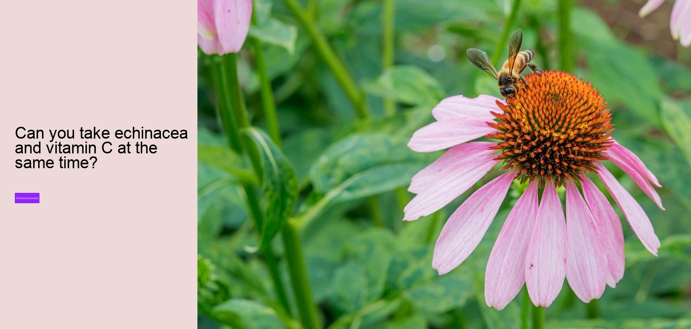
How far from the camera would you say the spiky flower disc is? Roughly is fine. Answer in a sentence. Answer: Measured from the camera, the spiky flower disc is 29 cm away.
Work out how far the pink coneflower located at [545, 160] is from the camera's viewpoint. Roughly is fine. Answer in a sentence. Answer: The pink coneflower located at [545, 160] appears at a camera distance of 29 cm.
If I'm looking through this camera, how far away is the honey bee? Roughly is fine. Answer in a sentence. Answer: The range from the camera to the honey bee is 29 cm.
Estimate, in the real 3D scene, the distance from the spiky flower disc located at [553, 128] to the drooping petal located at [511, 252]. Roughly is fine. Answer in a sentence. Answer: The direct distance between the spiky flower disc located at [553, 128] and the drooping petal located at [511, 252] works out to 4 cm.
